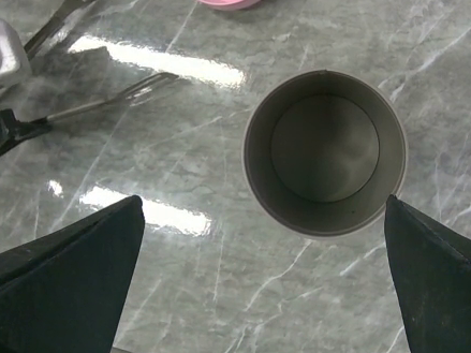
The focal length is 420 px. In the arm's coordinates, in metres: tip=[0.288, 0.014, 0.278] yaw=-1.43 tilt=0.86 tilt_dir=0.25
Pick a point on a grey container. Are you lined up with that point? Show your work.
Grey container: at (324, 140)
Where the gripper would land, going straight down: (307, 167)
Gap right in the picture: about 0.017 m
Gap up in the picture: about 0.027 m
Picture right, in the arm's axes = (cos(yaw), sin(yaw)) = (cos(-1.43), sin(-1.43)) = (0.140, -0.990)
Picture up, in the arm's axes = (-sin(yaw), cos(yaw)) = (0.990, 0.140)
Move = gap right * picture right + gap up * picture up = 0.017 * (0.140, -0.990) + 0.027 * (0.990, 0.140) = (0.029, -0.013) m
New position = tip + move = (0.288, 0.014) + (0.029, -0.013) = (0.317, 0.001) m
Length of the move = sqrt(0.029^2 + (-0.013)^2) = 0.032 m
Lined up (within 0.02 m)? 0.032 >= 0.02, so no
